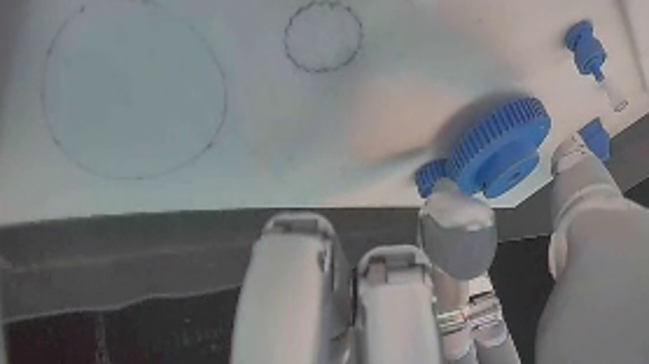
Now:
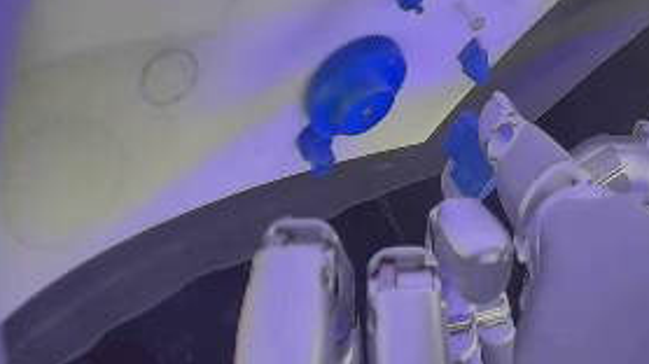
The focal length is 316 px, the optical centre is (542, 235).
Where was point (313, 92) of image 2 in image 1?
[452, 130]
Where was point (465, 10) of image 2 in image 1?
[610, 89]
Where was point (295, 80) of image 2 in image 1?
[440, 108]
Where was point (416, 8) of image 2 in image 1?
[595, 73]
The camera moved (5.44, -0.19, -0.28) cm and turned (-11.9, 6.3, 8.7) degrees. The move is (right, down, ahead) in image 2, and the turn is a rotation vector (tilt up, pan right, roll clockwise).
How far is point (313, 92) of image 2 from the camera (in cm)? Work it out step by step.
Match in image 1: (452, 130)
Lens distortion: too large to triangulate
Depth ≈ 13.0 cm
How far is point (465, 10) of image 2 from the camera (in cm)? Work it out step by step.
Match in image 1: (610, 89)
Lens distortion: too large to triangulate
Depth ≈ 17.1 cm
